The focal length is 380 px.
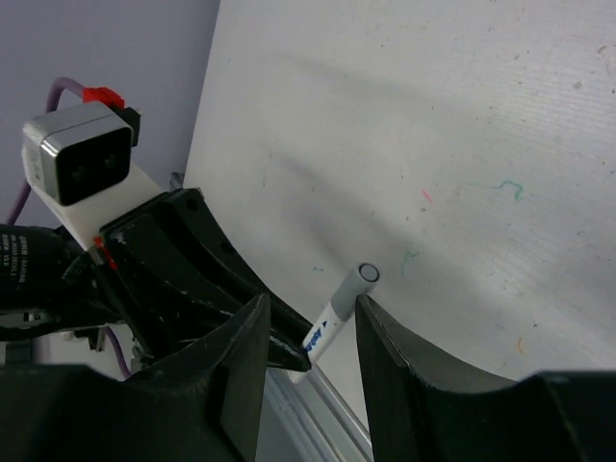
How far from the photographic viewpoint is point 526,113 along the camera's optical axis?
222 millimetres

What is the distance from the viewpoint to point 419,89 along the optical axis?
282 millimetres

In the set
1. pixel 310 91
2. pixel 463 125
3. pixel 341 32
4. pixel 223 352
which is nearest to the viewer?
pixel 223 352

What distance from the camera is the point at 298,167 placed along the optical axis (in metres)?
0.401

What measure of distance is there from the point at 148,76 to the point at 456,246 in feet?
1.865

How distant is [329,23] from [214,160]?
282mm

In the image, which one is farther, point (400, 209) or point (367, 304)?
point (400, 209)

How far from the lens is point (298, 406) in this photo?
15.30 inches

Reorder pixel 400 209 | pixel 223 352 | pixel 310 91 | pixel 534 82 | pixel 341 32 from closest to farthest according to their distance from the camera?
pixel 223 352
pixel 534 82
pixel 400 209
pixel 341 32
pixel 310 91

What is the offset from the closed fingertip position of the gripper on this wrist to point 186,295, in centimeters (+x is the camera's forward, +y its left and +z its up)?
(4.9, 6.7, -1.3)

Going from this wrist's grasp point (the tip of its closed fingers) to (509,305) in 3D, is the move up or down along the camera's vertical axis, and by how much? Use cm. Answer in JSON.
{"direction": "down", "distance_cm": 2.4}

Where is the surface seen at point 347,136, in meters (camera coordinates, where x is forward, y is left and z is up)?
(0.342, -0.029, 0.091)

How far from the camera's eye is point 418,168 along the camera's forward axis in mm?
282

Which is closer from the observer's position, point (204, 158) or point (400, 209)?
point (400, 209)

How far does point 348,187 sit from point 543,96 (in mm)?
165

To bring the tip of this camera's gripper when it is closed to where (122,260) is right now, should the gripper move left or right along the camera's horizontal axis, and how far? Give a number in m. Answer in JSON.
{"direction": "left", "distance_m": 0.099}

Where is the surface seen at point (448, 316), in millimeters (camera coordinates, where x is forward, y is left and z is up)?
(261, -91, -55)

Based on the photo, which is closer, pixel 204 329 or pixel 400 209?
pixel 204 329

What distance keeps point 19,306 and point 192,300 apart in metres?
0.123

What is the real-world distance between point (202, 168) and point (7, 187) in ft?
0.972

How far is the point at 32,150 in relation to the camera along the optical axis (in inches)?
6.90

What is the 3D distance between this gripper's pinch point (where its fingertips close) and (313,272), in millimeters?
231

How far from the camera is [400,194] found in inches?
11.60

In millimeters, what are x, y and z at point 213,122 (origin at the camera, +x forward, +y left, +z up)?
(578, 157, 175)

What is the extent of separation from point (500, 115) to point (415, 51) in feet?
0.301

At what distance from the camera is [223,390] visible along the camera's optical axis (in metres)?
0.070

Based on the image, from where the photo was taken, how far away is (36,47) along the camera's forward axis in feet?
1.678
